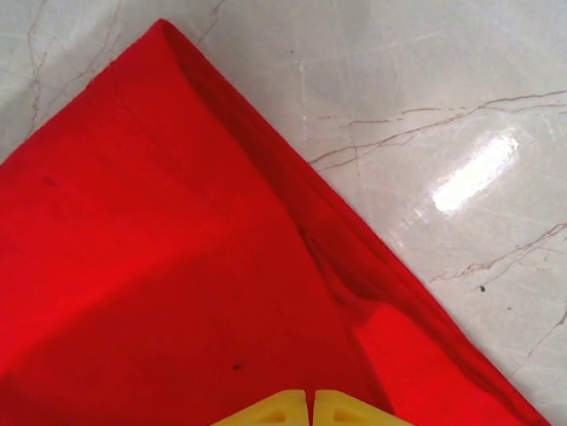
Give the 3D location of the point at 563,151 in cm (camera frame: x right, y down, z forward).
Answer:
(7.0, -1.5, 11.5)

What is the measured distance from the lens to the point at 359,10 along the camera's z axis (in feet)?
0.341

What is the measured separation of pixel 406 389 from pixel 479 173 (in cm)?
7.1

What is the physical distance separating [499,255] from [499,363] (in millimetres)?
40

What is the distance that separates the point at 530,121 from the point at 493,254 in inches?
1.45

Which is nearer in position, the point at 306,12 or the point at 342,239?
the point at 306,12

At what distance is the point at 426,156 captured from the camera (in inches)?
4.61

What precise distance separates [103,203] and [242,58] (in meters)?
0.049

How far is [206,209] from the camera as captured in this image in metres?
0.121

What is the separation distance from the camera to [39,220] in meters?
0.122

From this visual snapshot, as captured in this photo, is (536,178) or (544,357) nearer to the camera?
(536,178)

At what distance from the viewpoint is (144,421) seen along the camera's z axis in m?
0.149

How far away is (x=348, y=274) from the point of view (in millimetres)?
128

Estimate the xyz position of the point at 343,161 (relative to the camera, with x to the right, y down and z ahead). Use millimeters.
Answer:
(15, -13, 118)

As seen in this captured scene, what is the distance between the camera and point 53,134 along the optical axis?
0.373 feet

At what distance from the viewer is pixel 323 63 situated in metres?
0.109

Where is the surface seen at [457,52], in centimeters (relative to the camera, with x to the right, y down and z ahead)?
(3.9, -3.6, 10.7)

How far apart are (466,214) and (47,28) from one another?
0.109 meters

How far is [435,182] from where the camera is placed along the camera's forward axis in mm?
120

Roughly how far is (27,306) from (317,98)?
9.8cm

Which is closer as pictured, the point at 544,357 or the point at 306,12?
the point at 306,12
